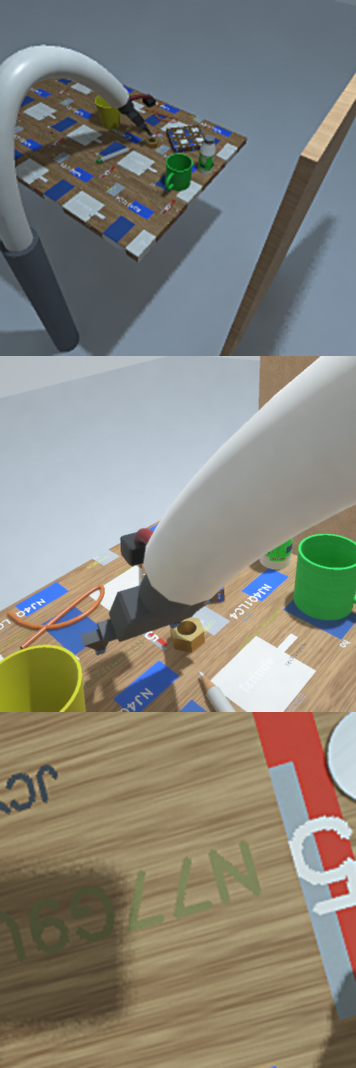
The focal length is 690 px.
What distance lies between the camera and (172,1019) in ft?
0.441

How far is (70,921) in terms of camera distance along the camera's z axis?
0.458 ft

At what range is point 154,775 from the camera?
0.138 meters

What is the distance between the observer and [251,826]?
134 mm

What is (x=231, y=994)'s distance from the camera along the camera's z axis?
0.435 ft
